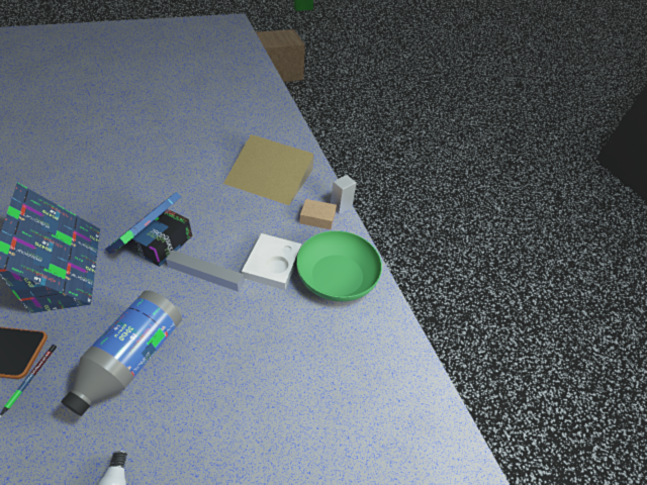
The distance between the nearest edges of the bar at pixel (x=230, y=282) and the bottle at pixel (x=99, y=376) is 81 millimetres.
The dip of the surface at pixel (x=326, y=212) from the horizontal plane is 0°.
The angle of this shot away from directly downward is 42°.
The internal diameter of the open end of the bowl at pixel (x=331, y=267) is 134 millimetres.
